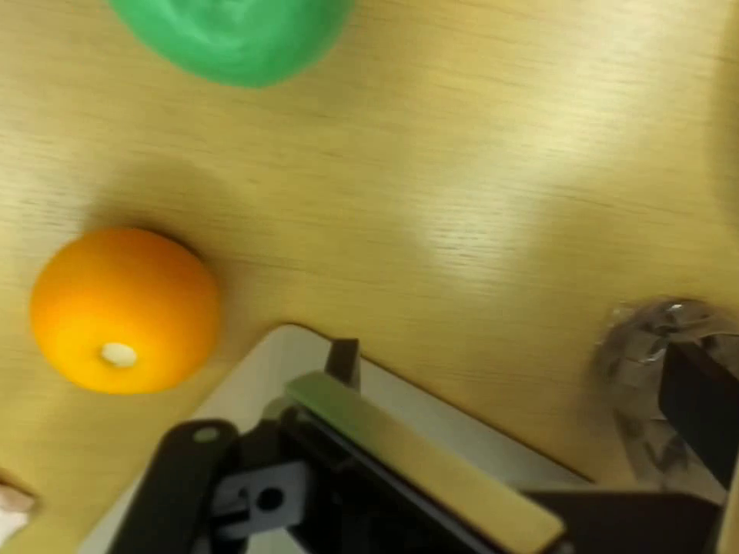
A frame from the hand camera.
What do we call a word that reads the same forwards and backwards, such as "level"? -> A word like that is called a palindrome.
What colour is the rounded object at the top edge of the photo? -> Bright green
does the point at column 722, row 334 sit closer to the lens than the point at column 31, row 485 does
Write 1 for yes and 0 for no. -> 1
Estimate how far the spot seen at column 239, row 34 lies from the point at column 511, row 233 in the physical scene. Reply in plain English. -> Going straight from the point at column 511, row 233 to the spot seen at column 239, row 34 covers 16.6 cm.
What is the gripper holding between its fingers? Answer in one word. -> Nothing
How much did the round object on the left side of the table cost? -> Can't tell from the photo
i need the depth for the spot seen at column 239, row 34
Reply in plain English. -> From the viewpoint of this photo, the spot seen at column 239, row 34 is 15.6 cm away.
